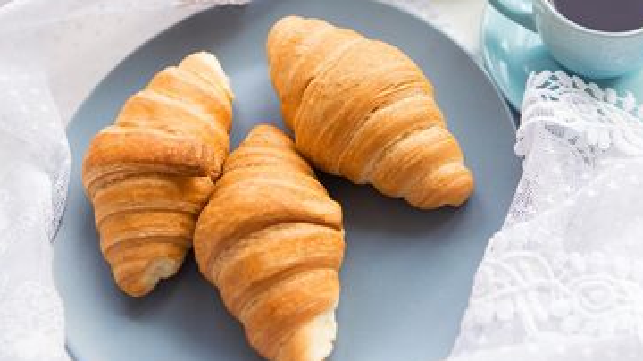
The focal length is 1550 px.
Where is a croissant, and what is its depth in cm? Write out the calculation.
Pixel: (159, 170)
Opposite edges: (118, 285), (200, 52)
Size in pixels = √((200 − 118)² + (285 − 52)²) = 247 px
Actual size ≈ 11.6 cm
Distance = focal length × actual size ÷ size in pixels = 1550 × 11.6 ÷ 247 = 72.8 cm
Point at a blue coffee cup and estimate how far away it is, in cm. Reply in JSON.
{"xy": [576, 36], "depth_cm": 74.2}
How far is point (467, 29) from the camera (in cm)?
82.0
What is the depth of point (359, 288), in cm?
74.2
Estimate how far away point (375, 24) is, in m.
0.811
